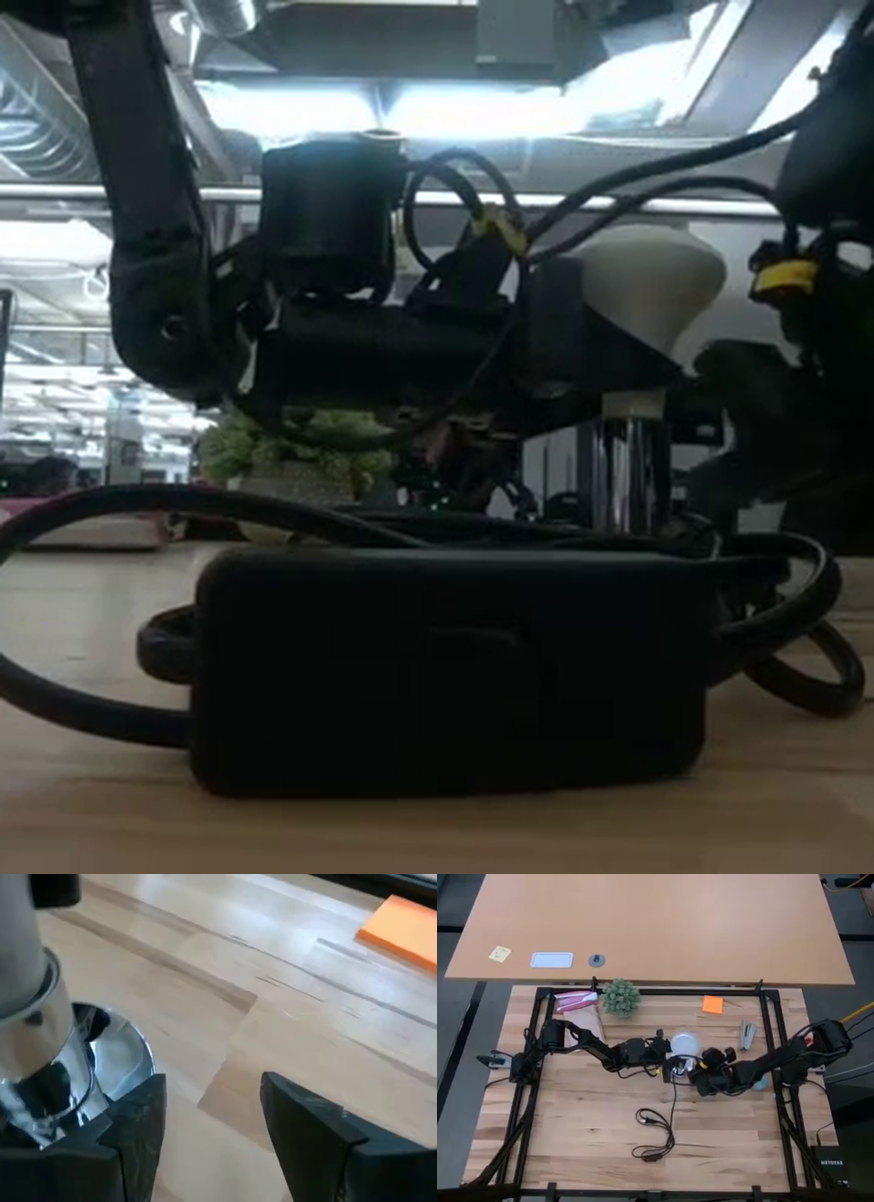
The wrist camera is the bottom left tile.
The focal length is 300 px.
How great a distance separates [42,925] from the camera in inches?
8.37

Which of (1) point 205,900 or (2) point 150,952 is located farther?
(1) point 205,900

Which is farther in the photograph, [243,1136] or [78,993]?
[78,993]

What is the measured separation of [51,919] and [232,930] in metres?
0.141

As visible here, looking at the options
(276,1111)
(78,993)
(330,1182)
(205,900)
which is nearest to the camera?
(330,1182)

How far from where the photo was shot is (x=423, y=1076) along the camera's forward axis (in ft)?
0.591

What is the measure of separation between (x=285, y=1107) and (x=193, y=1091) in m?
0.069

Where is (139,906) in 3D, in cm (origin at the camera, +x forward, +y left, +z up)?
(24.2, 6.6, 11.0)

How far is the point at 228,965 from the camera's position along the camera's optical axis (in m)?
0.213

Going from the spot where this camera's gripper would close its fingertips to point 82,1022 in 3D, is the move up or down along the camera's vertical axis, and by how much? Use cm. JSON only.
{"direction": "up", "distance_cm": 2.7}

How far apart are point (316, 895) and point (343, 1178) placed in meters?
0.282

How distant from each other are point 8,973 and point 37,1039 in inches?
0.96

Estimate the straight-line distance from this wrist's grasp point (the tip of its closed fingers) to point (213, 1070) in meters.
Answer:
0.053

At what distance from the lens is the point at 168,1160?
132mm

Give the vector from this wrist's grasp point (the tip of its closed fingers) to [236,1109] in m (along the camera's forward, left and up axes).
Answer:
(0.042, -0.008, -0.018)

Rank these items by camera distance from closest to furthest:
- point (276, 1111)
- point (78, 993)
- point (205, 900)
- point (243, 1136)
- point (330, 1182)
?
point (330, 1182) < point (276, 1111) < point (243, 1136) < point (78, 993) < point (205, 900)

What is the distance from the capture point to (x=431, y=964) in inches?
9.30

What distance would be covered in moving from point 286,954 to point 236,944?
3.9 centimetres

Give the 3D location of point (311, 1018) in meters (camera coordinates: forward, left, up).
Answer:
(0.195, -0.059, 0.012)

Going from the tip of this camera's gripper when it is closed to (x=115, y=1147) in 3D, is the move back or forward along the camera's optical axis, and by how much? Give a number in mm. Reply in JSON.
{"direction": "back", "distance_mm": 53}

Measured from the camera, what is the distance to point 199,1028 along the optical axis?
0.178m

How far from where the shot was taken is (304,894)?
285 mm

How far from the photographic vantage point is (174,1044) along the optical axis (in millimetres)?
169

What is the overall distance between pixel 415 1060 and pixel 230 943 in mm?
144

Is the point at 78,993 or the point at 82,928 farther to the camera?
the point at 82,928

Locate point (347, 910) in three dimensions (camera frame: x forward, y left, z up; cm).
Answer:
(27.7, -11.5, 11.4)

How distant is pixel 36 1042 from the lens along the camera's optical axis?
8.7 cm
